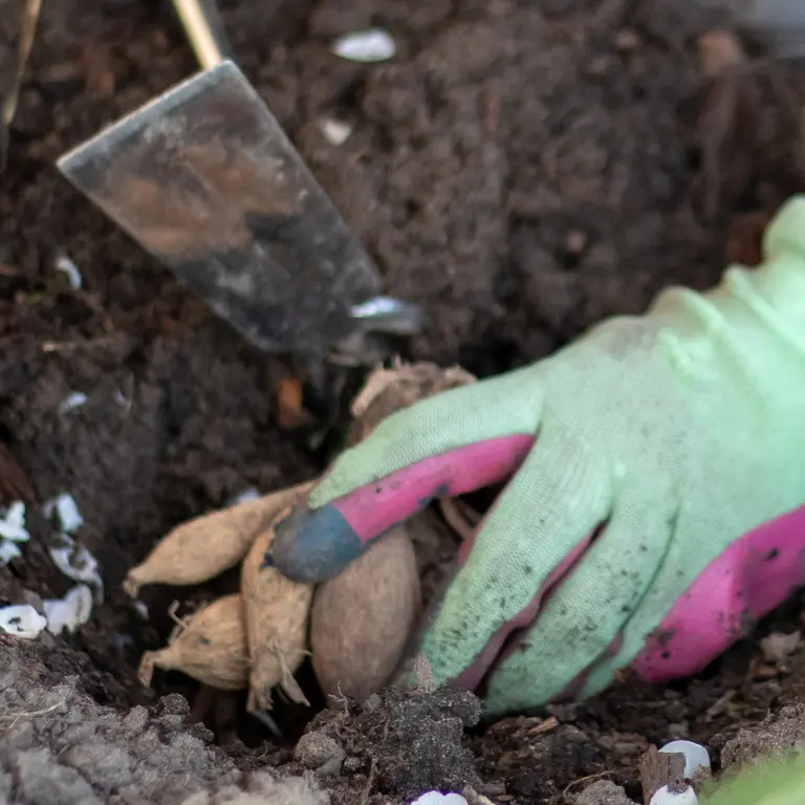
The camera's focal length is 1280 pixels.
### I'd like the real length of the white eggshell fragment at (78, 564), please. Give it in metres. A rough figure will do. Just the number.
0.02

